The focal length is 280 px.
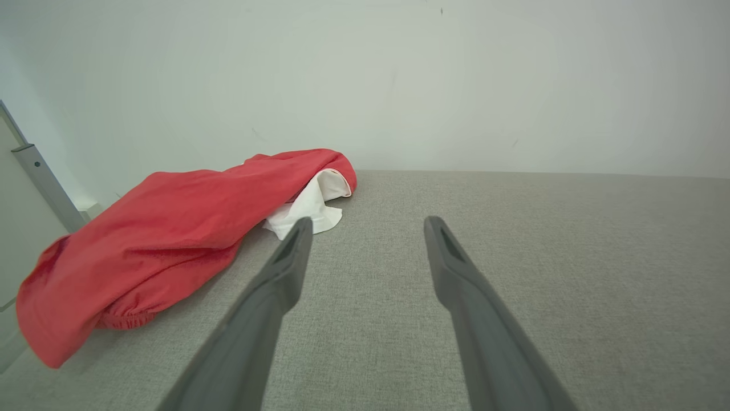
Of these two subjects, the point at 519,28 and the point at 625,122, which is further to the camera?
the point at 625,122

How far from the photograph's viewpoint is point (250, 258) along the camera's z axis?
0.988 feet

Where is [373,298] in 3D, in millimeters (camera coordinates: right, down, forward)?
(8, 91, 250)

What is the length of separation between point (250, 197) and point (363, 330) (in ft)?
0.587

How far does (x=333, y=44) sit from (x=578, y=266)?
0.536m

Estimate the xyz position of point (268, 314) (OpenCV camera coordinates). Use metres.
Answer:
(-0.024, 0.030, 0.070)

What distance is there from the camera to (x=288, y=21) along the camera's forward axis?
1.756 ft

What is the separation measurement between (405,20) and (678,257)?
20.67 inches

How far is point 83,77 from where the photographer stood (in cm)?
62.0

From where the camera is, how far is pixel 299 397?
7.57 inches

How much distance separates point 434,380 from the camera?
7.66 inches

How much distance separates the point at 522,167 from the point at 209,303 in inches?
25.60

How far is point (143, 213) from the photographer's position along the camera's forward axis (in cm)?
25.9

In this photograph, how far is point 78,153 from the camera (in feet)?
2.368

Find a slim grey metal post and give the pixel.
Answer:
(46, 184)

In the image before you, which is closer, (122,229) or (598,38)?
(122,229)

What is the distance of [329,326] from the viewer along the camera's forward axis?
0.760 ft

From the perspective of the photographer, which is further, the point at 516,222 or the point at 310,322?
the point at 516,222
